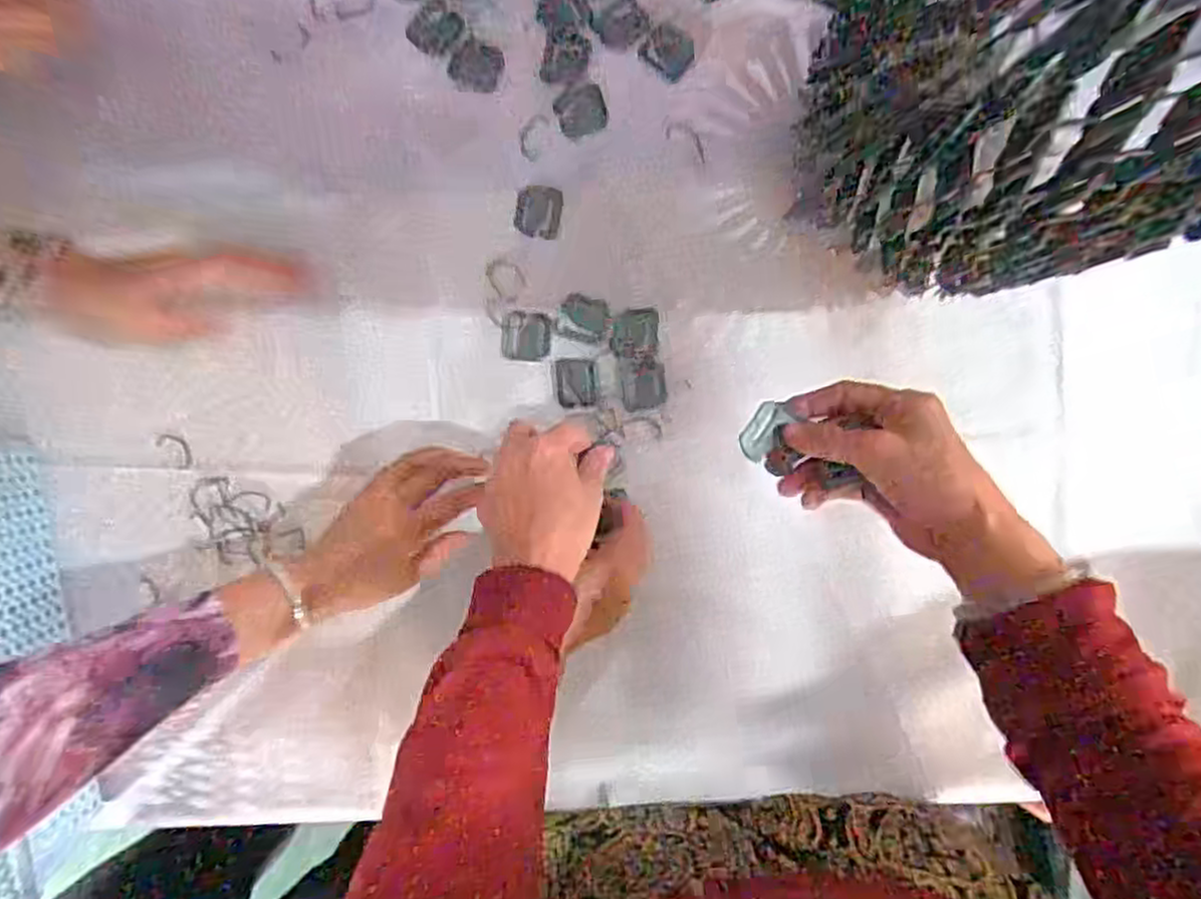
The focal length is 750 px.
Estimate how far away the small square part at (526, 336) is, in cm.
59.6
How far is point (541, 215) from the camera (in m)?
0.584
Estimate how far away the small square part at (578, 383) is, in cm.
59.6
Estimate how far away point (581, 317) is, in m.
0.591
